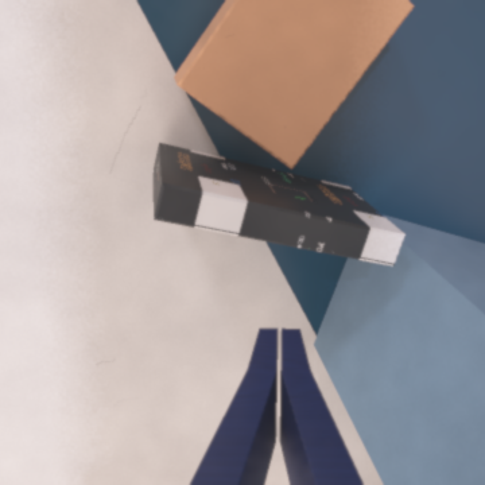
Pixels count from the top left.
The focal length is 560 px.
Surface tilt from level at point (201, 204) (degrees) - 0°
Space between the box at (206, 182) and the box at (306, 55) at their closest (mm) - 7 millimeters
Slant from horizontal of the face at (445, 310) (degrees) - 90°
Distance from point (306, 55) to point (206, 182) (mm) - 53 millimeters
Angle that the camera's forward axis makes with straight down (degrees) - 23°
